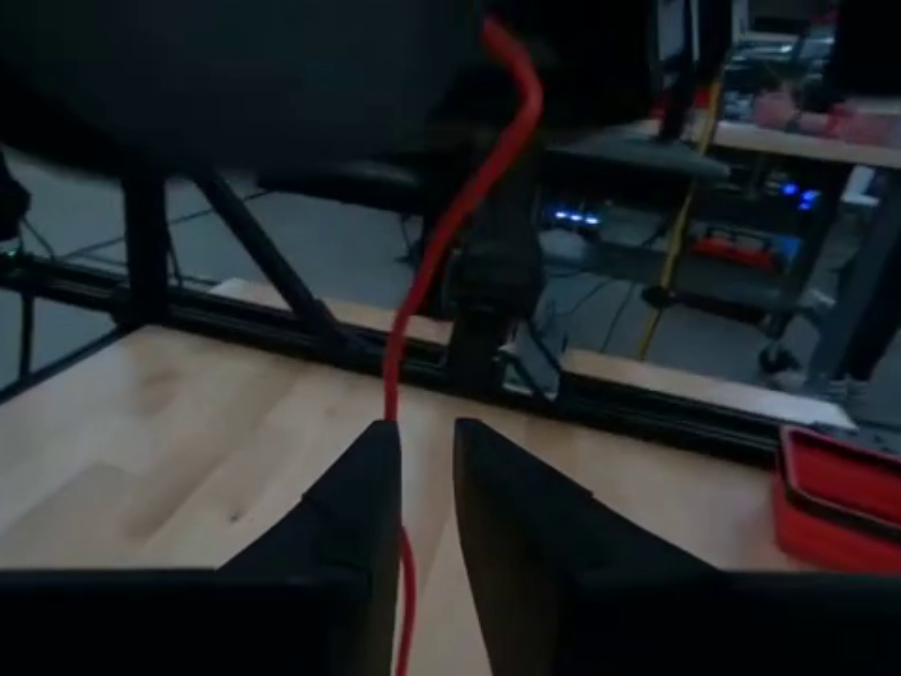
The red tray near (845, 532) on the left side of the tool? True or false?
false

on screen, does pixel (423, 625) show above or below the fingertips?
below

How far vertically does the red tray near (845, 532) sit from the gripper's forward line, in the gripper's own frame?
down: 20.5 cm

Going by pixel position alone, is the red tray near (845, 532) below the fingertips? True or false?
true

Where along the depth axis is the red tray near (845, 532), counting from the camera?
40.0 cm

